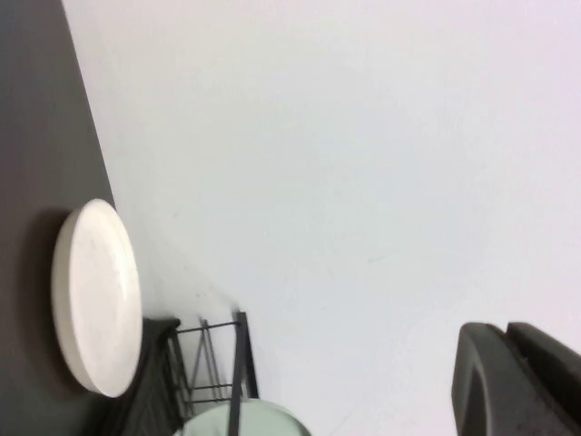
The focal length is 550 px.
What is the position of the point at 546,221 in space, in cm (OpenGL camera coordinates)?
(31.7, 0.5, -67.6)

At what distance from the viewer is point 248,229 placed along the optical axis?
69.6 centimetres

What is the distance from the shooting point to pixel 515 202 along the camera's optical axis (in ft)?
2.182

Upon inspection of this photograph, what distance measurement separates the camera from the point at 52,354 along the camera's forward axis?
17.87 inches

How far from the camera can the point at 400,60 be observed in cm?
61.3

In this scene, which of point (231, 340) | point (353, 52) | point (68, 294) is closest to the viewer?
point (68, 294)

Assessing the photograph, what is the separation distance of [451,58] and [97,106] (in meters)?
0.405

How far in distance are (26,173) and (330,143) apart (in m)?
0.337

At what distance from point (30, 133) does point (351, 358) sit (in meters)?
0.489

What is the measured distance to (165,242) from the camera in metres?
0.704

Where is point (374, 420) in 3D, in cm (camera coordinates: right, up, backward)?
(12.4, -27.7, -78.2)

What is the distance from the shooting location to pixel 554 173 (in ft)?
2.148

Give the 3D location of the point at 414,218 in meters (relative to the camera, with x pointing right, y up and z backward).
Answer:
(0.157, 0.008, -0.678)

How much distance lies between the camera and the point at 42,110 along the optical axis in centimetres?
50.4

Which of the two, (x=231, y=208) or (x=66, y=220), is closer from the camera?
(x=66, y=220)

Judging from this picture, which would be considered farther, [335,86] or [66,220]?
[335,86]

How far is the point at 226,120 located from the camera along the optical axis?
0.651 metres

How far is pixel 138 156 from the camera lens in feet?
2.175

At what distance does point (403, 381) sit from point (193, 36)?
52.1 cm

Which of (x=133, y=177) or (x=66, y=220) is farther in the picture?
(x=133, y=177)

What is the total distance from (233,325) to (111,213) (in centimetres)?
24.9

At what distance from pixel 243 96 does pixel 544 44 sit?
1.108 ft

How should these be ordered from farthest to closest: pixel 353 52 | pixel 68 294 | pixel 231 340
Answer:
pixel 231 340, pixel 353 52, pixel 68 294
